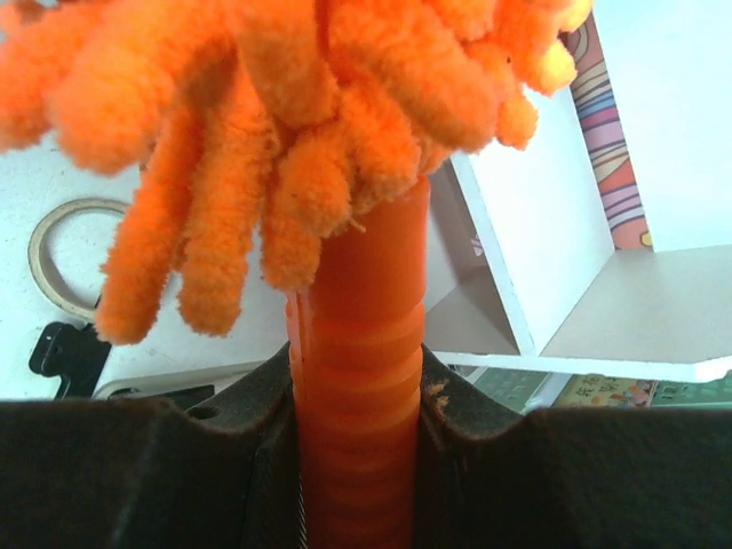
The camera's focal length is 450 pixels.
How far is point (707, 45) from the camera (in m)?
0.249
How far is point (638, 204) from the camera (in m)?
0.597
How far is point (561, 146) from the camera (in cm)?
30.0
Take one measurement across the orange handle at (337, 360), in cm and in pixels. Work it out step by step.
True span ≈ 2.4 cm
Edge pixels: (290, 358), (421, 364)
Span in the image = √((421 − 290)² + (364 − 358)²) = 131 px
